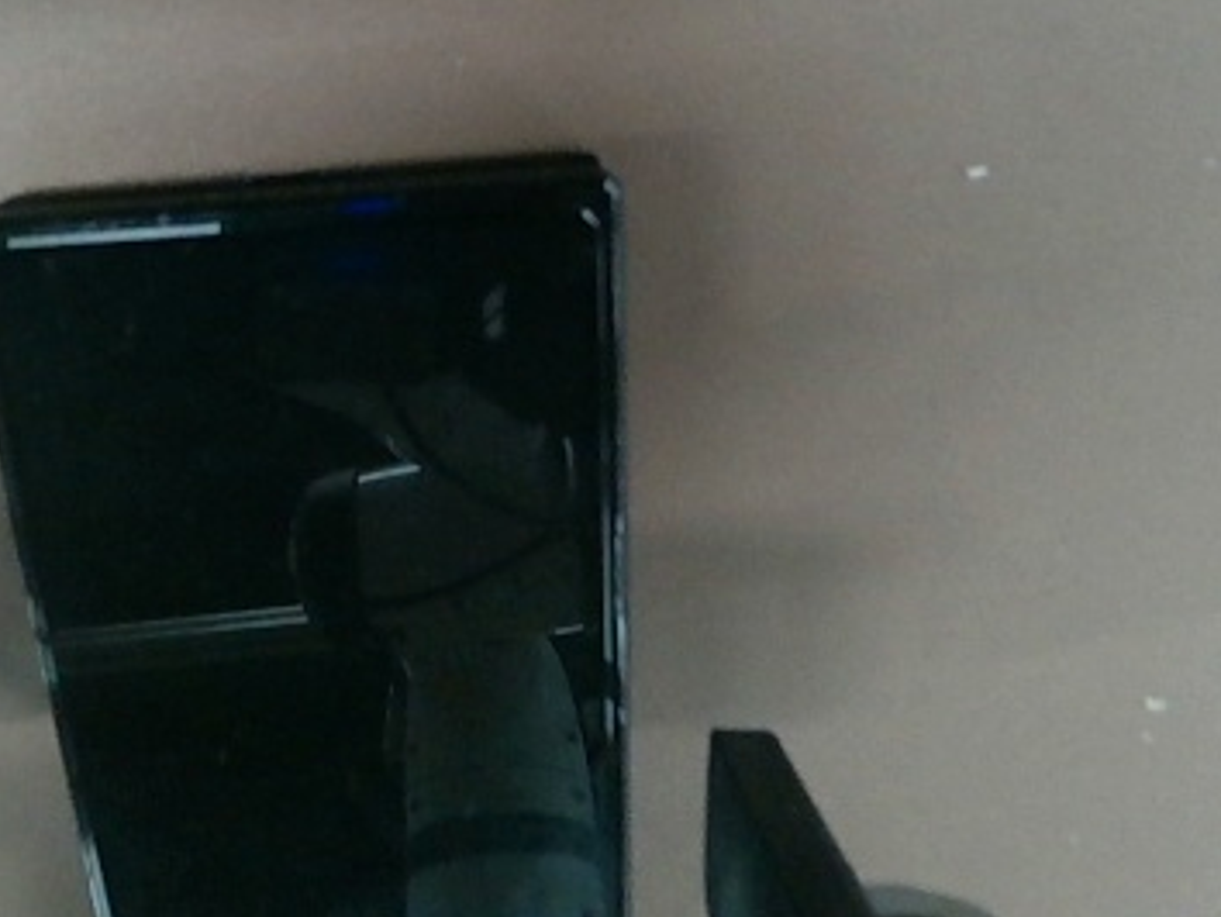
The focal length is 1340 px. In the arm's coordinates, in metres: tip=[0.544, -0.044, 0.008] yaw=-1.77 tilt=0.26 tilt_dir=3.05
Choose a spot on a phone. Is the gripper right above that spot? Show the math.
Phone: pixel (308, 618)
Spot straight below the gripper: (328, 735)
Gap right in the picture ~ -0.002 m
Gap up in the picture ~ 0.018 m
Picture right, in the arm's axes = (cos(yaw), sin(yaw)) = (cos(-1.77), sin(-1.77)) = (-0.198, -0.980)
Picture up, in the arm's axes = (-sin(yaw), cos(yaw)) = (0.980, -0.198)
Move = gap right * picture right + gap up * picture up = -0.002 * (-0.198, -0.980) + 0.018 * (0.980, -0.198) = (0.018, -0.002) m
New position = tip + move = (0.544, -0.044) + (0.018, -0.002) = (0.562, -0.046) m
Length of the move = sqrt(0.018**2 + (-0.002)**2) = 0.018 m
Lined up (within 0.02 m)? 0.018 < 0.02, so yes
